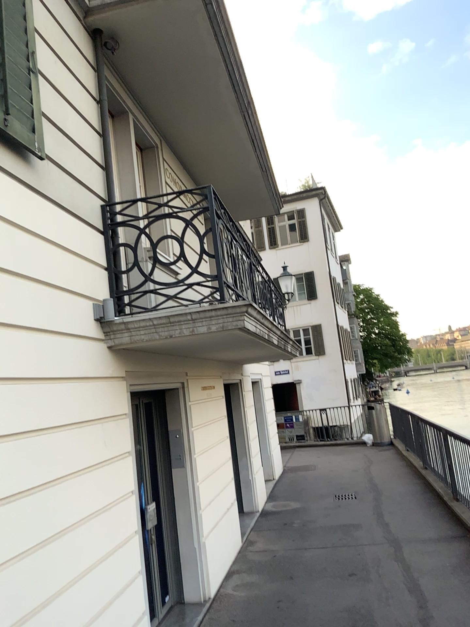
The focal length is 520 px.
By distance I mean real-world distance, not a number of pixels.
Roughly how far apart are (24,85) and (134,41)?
2.08 metres

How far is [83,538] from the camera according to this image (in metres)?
2.98

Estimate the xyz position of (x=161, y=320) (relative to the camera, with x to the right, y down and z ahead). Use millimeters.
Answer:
(-514, 63, 3609)

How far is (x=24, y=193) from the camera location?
9.49 feet

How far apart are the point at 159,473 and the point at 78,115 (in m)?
3.19

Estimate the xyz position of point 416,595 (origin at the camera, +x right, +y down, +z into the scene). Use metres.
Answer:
(1.63, 2.56, 4.72)

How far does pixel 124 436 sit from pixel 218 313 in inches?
44.8

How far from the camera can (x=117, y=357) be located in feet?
12.8

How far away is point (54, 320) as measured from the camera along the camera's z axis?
3021mm

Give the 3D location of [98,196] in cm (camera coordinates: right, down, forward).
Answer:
(-105, -88, 398)

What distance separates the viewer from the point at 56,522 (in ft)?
8.97

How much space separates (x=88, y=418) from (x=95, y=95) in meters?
2.55

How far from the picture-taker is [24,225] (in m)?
2.85

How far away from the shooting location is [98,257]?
12.4 feet

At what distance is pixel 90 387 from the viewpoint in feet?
11.0

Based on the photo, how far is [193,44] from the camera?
452cm
